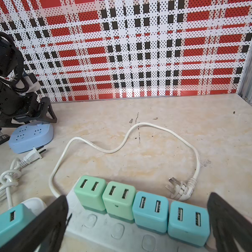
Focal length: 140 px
What's the camera depth reading for the blue block located at (32, 136)? Reply in plain English.
=> The camera is separated from the blue block located at (32, 136) by 37.4cm.
In this image, how far are the gripper's fingertips from the white power strip located at (98, 226)? Reply in plain English.
=> Straight-line range from the fingertips to the white power strip located at (98, 226): 13.7cm.
The blue block located at (32, 136) on the left side of the tool?
=> yes
